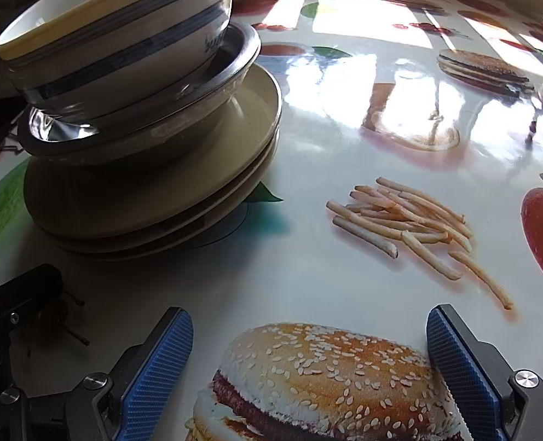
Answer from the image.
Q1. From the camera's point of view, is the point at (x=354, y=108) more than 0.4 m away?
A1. No.

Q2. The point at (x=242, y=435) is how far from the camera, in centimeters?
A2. 9.5 cm.

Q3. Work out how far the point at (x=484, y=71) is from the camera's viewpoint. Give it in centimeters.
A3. 22.8 cm.

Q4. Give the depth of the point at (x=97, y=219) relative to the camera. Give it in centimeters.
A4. 12.3 cm.

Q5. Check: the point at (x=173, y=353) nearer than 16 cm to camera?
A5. Yes.

